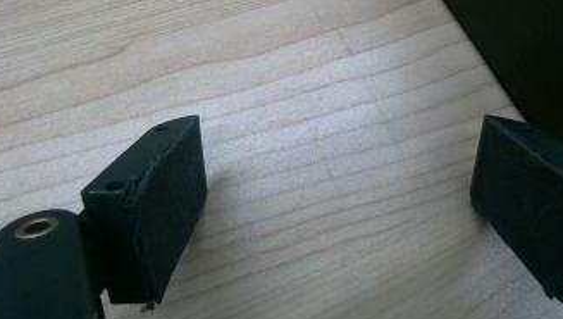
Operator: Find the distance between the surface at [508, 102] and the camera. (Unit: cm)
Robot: 11 centimetres
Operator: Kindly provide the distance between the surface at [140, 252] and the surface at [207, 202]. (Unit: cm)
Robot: 4 centimetres
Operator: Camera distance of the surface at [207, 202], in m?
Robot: 0.10 metres
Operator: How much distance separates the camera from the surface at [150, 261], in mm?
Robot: 69 millimetres
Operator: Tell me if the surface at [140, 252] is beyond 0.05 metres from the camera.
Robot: yes
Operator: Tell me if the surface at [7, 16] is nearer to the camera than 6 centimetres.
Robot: no
